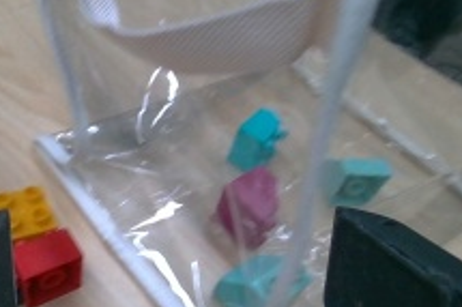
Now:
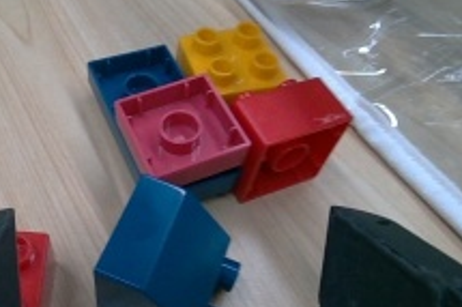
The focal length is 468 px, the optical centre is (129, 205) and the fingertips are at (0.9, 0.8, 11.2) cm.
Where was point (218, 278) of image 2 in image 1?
out of view
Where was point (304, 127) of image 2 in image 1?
[52, 263]
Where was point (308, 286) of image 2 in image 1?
out of view
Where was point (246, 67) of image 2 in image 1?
[29, 218]
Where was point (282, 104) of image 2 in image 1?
[40, 248]
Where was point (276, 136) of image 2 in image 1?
[32, 271]
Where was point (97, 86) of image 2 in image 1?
out of view
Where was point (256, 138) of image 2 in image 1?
[20, 273]
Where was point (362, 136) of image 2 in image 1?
[115, 255]
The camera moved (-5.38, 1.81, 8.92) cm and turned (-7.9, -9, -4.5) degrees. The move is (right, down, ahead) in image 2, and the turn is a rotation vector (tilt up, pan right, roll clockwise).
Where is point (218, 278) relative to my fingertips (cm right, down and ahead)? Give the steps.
In image 1: out of view, so can't triangulate
Depth by eye ≈ 13.6 cm
Right of the camera = (x - centre x) · depth / focal length = (218 - 129) · 13.6 / 468 = 2.6 cm
Down from the camera = (y - centre y) · depth / focal length = (278 - 205) · 13.6 / 468 = 2.1 cm
Offset = (right, down, depth) - fingertips = (2.6, 2.1, 13.6) - (0.9, 0.8, 11.2) = (1.7, 1.3, 2.4) cm
Between the fingers? no
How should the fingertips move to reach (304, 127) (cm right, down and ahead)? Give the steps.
In image 1: (52, 263)
Lens distortion: small
With the camera's turn undone = (52, 263) rotated by (7.9, 9, 4.5) degrees = (125, 195)
Parallax in x = 125 - 304 = -179 px
Pixels from centre = 125 - 129 = -4 px
Depth = (focal length · move right - pixels from centre · move ahead) / parallax = (468 · (-5.38) - (-4) · 8.92) / (-179) = (-2517.84 - (-35.68)) / (-179) = -2482.16 / (-179) = 13.9 cm
Right of the camera = (x - centre x) · depth / focal length = (304 - 129) · 13.9 / 468 = 5.2 cm
Down from the camera = (y - centre y) · depth / focal length = (127 - 205) · 13.9 / 468 = -2.3 cm
Offset = (right, down, depth) - fingertips = (5.2, -2.3, 13.9) - (0.9, 0.8, 11.2) = (4.3, -3.1, 2.7) cm
Between the fingers? no
